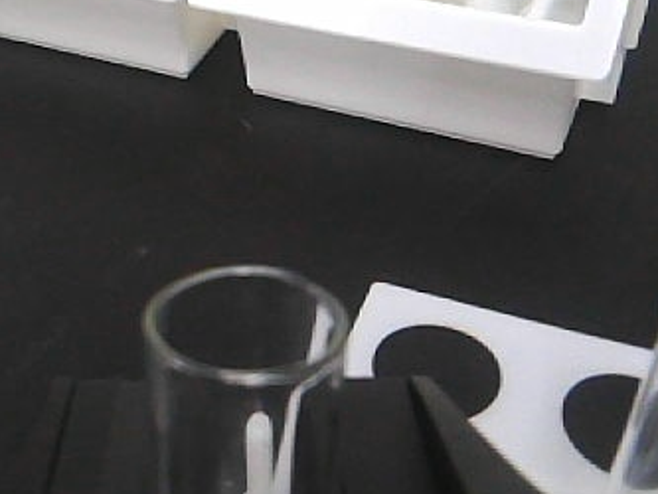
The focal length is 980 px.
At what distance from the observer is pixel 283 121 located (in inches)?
15.86

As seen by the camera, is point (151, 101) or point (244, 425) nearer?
point (244, 425)

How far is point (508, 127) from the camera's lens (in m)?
0.376

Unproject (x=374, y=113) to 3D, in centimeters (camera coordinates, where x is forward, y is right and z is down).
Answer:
(39.8, 1.8, -5.4)

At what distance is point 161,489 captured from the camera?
0.299 feet

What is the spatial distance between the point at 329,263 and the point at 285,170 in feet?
0.178

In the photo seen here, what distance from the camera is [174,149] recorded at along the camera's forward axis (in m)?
0.389

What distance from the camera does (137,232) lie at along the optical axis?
1.161 ft

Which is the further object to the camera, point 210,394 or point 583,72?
point 583,72

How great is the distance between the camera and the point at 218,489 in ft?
0.301

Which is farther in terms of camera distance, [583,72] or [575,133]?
[575,133]

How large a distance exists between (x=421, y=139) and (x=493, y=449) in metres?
0.302

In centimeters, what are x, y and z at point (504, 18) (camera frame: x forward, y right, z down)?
(33.5, 5.9, -7.7)

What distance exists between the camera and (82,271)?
0.340 metres

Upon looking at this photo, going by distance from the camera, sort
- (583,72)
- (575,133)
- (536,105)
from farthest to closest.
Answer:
(575,133) → (536,105) → (583,72)

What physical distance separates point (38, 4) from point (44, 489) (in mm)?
372

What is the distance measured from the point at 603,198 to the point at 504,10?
0.335 ft

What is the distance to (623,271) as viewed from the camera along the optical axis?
13.44 inches

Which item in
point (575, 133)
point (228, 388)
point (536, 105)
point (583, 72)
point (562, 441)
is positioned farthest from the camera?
point (575, 133)

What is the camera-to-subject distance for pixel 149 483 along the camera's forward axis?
9.1cm

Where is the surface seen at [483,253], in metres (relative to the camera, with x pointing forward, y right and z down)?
(0.346, 0.053, 0.002)

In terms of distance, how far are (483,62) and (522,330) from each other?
0.159 m
